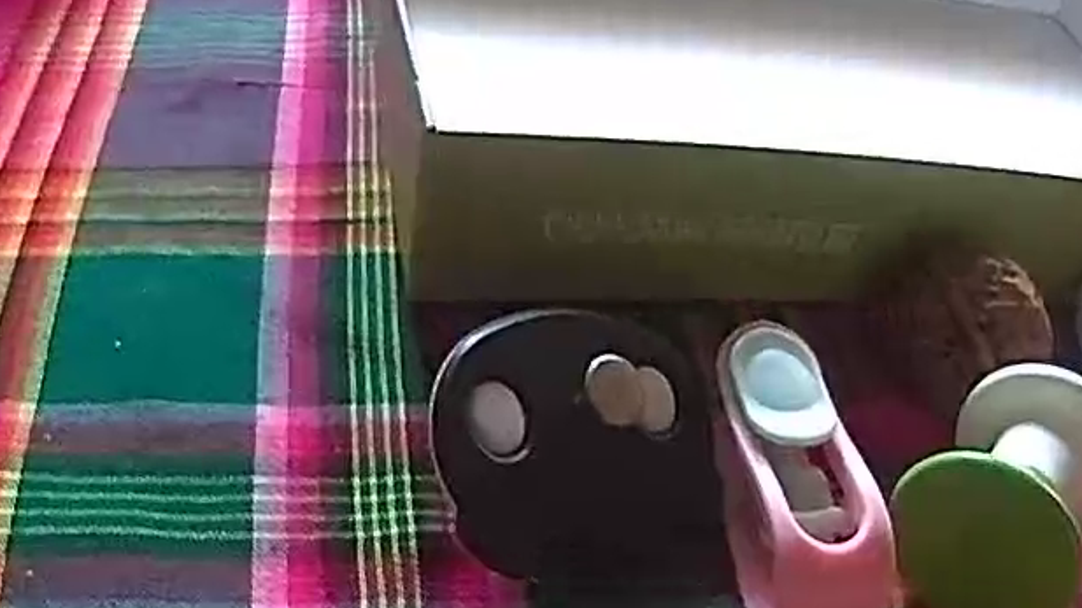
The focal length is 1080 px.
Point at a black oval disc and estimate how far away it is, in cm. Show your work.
Location: (569, 438)
Edges: (561, 309), (587, 589)
Apparent size = √((587 − 561)² + (589 − 309)²) = 281 px
True size ≈ 4.0 cm
Depth = focal length × true size / apparent size = 1080 × 4.0 / 281 = 15.4 cm
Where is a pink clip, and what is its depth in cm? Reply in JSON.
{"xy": [797, 493], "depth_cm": 14.9}
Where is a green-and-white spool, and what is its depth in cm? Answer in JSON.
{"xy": [1016, 510], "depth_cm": 13.7}
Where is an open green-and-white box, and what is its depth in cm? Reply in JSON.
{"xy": [788, 53], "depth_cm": 26.4}
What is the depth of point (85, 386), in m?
0.171
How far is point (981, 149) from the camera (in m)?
0.248
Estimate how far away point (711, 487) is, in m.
0.155
